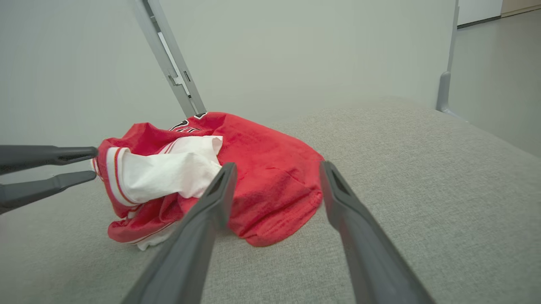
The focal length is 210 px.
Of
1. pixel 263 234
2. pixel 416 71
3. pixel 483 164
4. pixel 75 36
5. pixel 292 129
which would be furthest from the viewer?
pixel 416 71

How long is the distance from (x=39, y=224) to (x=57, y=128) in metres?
0.59

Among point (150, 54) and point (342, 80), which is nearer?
point (150, 54)

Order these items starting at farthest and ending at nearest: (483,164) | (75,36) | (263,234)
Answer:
1. (75,36)
2. (483,164)
3. (263,234)

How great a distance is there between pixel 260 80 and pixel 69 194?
0.61 meters

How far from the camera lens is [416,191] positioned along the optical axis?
227mm

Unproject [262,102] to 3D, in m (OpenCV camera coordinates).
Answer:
(-0.029, -0.182, 0.784)

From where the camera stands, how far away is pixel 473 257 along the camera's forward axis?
0.16m

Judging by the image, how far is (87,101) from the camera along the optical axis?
2.361 ft

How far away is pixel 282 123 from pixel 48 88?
33.06 inches

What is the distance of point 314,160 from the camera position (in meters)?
0.26

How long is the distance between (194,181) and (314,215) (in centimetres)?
13.6

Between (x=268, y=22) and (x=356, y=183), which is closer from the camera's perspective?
(x=356, y=183)

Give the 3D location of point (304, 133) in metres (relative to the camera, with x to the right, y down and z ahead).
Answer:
(0.066, -0.034, 0.395)

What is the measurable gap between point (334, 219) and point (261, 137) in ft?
0.65

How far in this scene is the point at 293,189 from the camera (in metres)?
0.23

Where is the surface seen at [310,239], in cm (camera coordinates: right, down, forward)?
(4.1, 9.0, 21.1)

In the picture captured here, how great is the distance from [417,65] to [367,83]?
20.4 centimetres

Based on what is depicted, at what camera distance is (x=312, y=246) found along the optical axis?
0.20m

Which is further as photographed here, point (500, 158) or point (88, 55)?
point (88, 55)

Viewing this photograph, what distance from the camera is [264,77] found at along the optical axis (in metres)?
0.74

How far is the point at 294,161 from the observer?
243 mm

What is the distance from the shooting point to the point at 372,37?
0.72 m
